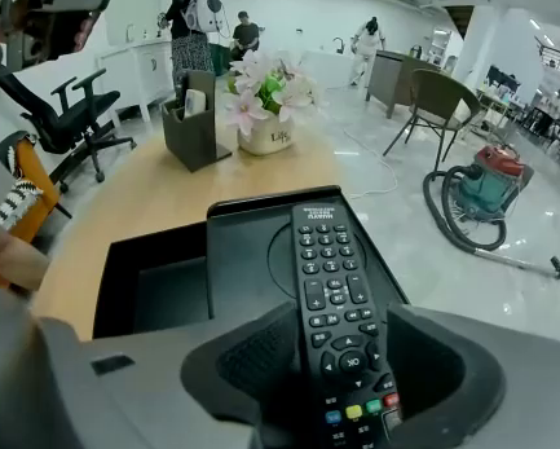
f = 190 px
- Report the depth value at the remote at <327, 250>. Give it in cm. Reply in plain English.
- In this image, the depth of the remote at <327, 250> is roughly 13.6 cm.
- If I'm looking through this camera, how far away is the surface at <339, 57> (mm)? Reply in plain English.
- Looking through the camera, the surface at <339, 57> is about 2451 mm away.
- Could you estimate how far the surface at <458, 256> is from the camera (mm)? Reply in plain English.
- Measured from the camera, the surface at <458, 256> is 679 mm away.
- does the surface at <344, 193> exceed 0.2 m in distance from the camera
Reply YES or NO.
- YES.
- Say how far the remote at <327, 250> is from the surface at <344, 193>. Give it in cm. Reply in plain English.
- Taking depth into account, the remote at <327, 250> and the surface at <344, 193> are 20.7 cm apart.
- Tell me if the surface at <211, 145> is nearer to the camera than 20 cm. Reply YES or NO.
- NO.
